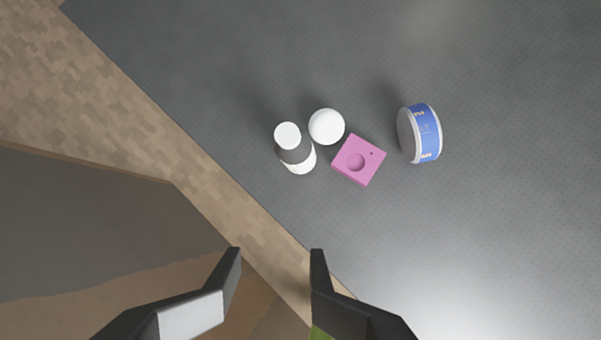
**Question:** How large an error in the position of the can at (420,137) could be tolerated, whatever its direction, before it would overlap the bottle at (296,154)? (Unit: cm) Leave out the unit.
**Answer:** 13.6

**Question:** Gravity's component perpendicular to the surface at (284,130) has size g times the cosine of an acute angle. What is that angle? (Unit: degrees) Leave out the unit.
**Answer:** 0

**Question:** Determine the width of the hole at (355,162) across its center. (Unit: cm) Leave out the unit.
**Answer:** 3.0

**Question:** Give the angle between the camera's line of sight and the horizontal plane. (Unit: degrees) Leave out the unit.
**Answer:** 77

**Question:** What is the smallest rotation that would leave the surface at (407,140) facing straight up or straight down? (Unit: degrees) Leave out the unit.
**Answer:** 90

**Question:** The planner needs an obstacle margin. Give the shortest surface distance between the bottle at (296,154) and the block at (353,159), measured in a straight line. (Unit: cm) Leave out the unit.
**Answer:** 2.5

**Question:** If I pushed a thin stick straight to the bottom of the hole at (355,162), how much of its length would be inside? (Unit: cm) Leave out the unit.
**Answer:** 0.7

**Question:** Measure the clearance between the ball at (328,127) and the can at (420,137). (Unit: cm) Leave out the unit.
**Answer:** 8.2

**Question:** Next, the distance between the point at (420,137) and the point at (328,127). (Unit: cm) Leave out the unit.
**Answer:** 12.8

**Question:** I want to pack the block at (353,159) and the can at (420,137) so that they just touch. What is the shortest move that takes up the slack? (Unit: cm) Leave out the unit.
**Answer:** 2.9

